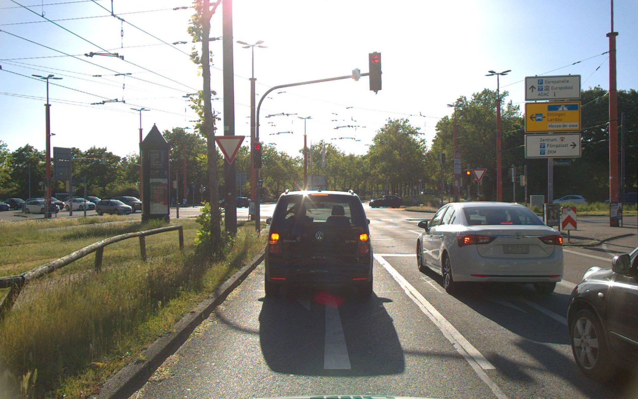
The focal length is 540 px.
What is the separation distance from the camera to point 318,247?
7.87m

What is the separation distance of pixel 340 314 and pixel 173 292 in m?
2.34

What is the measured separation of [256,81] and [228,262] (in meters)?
30.5

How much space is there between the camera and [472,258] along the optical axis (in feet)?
27.1

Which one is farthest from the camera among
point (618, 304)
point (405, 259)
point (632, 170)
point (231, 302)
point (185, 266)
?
point (632, 170)

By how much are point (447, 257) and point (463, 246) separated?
1.00 metres

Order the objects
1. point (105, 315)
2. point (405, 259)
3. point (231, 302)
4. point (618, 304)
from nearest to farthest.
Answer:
point (618, 304), point (105, 315), point (231, 302), point (405, 259)

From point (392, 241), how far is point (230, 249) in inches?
335

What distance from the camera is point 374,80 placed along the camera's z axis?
55.4 feet

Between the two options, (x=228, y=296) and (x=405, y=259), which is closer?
(x=228, y=296)

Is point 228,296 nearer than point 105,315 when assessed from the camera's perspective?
No

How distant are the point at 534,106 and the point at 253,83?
904 inches

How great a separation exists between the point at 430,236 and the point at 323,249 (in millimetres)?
3466

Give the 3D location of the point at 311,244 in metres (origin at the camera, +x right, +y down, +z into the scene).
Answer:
(-0.19, 0.68, 8.05)

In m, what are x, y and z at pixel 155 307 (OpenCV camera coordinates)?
(-2.04, 1.28, 6.47)

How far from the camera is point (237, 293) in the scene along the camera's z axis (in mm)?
8539

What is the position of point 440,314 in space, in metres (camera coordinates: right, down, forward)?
(1.56, 1.51, 7.22)

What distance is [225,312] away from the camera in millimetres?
7157

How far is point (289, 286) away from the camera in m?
8.09

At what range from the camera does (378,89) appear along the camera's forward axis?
1690cm

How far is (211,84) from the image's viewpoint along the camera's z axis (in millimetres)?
12330

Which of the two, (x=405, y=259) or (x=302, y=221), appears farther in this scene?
(x=405, y=259)

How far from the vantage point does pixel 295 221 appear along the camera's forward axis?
9653 millimetres
